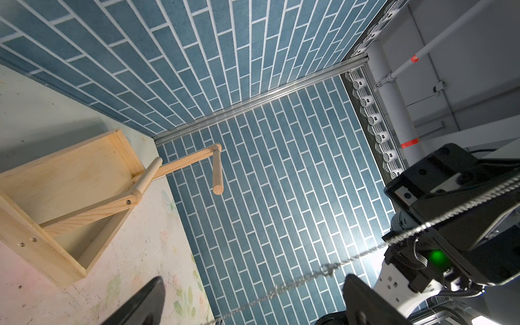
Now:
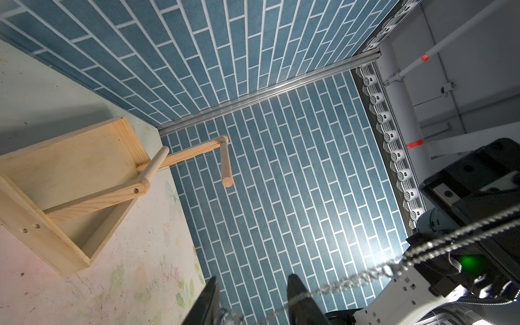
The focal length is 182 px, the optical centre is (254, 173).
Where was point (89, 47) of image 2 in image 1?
[83, 65]
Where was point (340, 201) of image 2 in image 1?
[335, 203]
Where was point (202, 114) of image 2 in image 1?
[197, 122]
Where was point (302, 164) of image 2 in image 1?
[297, 168]
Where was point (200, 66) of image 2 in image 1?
[192, 78]
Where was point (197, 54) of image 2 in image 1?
[189, 67]
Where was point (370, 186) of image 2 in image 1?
[364, 187]
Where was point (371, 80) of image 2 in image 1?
[361, 83]
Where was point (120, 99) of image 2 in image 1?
[115, 112]
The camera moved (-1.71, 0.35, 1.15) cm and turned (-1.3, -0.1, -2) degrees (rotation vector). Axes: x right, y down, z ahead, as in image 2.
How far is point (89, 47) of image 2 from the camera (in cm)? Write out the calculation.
Same point in image 1: (83, 65)
Lens distortion: small, but non-square pixels can throw off triangulation
Depth ≈ 34.0 cm
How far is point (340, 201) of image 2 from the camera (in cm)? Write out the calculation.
Same point in image 1: (335, 203)
Lens distortion: small
With the camera's turn undone = (335, 203) rotated by (1.3, 0.1, 2) degrees = (334, 202)
Parallax in x = 334 − 340 = -6 px, too small to triangulate
Depth ≈ 73.9 cm
